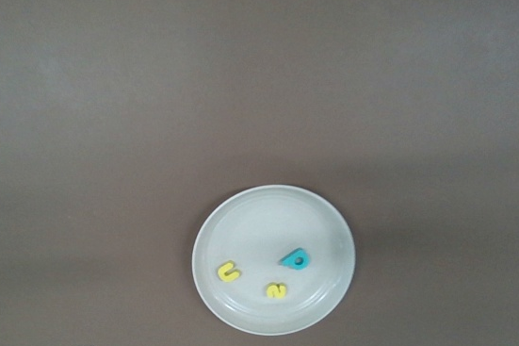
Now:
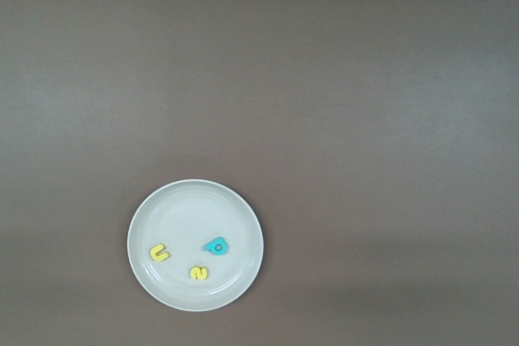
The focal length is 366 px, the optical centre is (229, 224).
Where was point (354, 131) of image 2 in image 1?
[465, 107]
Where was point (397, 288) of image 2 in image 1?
[508, 290]
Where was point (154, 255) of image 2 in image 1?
[223, 274]
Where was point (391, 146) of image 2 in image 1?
[512, 122]
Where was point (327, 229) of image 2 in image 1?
[427, 229]
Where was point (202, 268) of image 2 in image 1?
[279, 285]
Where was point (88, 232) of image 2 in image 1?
[141, 254]
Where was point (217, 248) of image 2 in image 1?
[297, 261]
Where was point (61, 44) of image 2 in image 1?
[86, 25]
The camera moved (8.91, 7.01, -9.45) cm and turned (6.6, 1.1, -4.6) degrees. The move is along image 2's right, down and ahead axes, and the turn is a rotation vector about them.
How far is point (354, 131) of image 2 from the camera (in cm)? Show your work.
Same point in image 1: (465, 107)
Lens distortion: small
Corrected for the turn = (465, 107) rotated by (-6.6, -1.1, 4.6) degrees = (456, 171)
Disparity in x = 456 − 354 = 102 px
Pixels from centre = 456 − 229 = 227 px
Depth = (focal length × move right − pixels from centre × move ahead) ÷ disparity = (366 × 8.91 − 227 × (-9.45)) ÷ 102 = (3261.06 − (-2145.15)) ÷ 102 = 5406.21 ÷ 102 = 53.0 cm
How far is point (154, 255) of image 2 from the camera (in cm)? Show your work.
Same point in image 1: (223, 274)
Lens distortion: small
Corrected for the turn = (223, 274) rotated by (-6.6, -1.1, 4.6) degrees = (210, 317)
Disparity in y = 317 − 255 = 62 px
Pixels from centre = 317 − 224 = 93 px
Depth = (focal length × move down − pixels from centre × move ahead) ÷ disparity = (366 × 7.01 − 93 × (-9.45)) ÷ 62 = (2565.66 − (-878.85)) ÷ 62 = 3444.51 ÷ 62 = 55.6 cm
